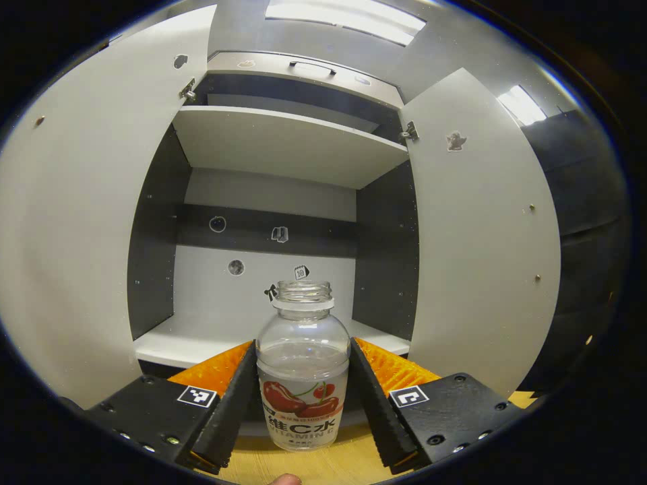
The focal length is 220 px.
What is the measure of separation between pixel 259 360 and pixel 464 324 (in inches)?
11.33

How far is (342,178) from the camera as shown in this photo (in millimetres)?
545

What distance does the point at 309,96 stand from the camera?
1.281ft

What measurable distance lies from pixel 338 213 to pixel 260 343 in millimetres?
516

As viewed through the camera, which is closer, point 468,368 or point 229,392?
point 229,392

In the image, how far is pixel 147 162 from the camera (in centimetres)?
19.5

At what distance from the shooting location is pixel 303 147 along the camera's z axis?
0.401 meters

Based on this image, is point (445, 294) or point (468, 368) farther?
point (445, 294)

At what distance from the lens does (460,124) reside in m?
0.256

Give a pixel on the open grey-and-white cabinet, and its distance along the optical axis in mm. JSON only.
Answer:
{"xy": [279, 149], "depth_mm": 406}

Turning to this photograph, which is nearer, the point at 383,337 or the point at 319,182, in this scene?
the point at 383,337

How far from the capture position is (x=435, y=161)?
0.326m

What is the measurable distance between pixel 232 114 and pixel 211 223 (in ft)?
0.974

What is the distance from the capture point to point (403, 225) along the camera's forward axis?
16.59 inches

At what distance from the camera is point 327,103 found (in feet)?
1.366

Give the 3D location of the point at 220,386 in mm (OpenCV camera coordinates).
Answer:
(-48, 78, 73)

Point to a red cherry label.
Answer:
(306, 411)

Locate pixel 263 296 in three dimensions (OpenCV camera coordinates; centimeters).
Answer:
(-14.8, 15.0, 51.0)

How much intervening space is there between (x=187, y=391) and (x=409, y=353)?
39.0cm
